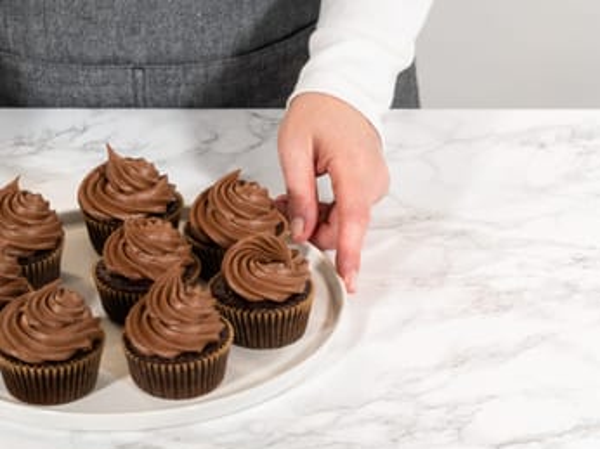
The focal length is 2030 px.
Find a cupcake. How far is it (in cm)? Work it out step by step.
Position in the image: (176, 340)
Edge pixels: (170, 269), (181, 397)
Apparent span = √((181 − 170)² + (397 − 269)²) = 128 px
Actual span ≈ 7.9 cm
Distance from the camera = focal length × actual span / apparent span = 2030 × 7.9 / 128 = 125.3 cm
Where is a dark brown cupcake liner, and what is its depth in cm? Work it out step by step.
Position in the image: (179, 371)
Edge pixels: (132, 377), (226, 366)
Apparent span = √((226 − 132)² + (377 − 366)²) = 95 px
Actual span ≈ 5.7 cm
Distance from the camera = focal length × actual span / apparent span = 2030 × 5.7 / 95 = 121.8 cm
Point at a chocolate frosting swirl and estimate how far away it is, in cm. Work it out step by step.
Position in the image: (125, 189)
Edge pixels: (80, 189), (176, 189)
Apparent span = 176 − 80 = 96 px
Actual span ≈ 6.4 cm
Distance from the camera = focal length × actual span / apparent span = 2030 × 6.4 / 96 = 135.3 cm
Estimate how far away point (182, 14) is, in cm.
158.5
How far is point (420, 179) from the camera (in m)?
1.520
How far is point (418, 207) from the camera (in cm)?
148.3
